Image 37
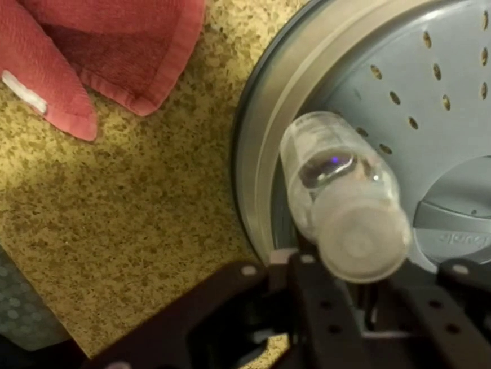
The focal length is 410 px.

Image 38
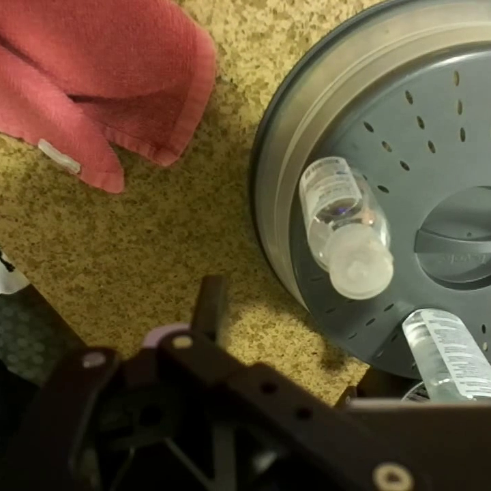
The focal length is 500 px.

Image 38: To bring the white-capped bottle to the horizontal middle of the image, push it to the left.
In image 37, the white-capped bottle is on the right.
